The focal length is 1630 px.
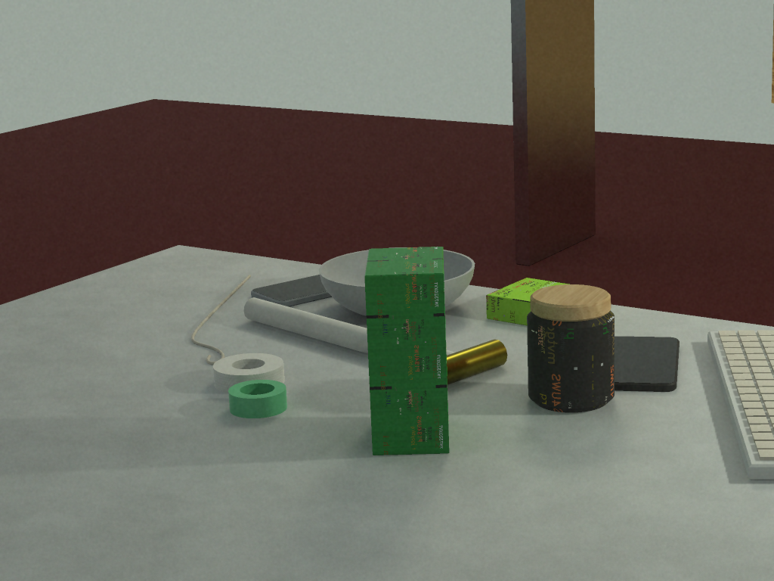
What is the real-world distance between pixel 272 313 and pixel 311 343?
0.222ft

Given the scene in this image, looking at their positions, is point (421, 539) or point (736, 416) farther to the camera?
point (736, 416)

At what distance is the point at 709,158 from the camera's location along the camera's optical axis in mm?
5980

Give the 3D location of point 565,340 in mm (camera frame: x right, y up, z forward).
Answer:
(156, -44, 1434)

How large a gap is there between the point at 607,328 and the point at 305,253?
3.446 m

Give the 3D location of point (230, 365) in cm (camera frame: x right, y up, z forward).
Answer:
(-15.0, -7.2, 156.5)

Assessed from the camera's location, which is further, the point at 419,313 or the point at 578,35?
the point at 578,35

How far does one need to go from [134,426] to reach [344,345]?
27.1cm

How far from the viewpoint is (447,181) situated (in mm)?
5776

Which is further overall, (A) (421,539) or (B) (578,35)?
(B) (578,35)

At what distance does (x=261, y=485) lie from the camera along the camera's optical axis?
1.322m

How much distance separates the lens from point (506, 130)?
263.84 inches

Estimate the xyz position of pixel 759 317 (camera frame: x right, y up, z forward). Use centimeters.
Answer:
(92.3, -6.7, 405.0)

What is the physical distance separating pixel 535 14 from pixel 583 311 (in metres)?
3.136

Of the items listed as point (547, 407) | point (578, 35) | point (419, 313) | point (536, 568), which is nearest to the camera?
point (536, 568)

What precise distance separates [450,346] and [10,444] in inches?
18.14

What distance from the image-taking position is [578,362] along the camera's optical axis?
1.438 m

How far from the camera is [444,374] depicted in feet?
4.442

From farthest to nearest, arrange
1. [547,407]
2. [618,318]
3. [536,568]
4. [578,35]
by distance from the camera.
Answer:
[578,35]
[618,318]
[547,407]
[536,568]

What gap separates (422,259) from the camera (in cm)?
137.7

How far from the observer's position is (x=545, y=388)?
1.455 m

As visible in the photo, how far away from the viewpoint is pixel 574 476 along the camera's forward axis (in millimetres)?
1315

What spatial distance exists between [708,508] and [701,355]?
378mm
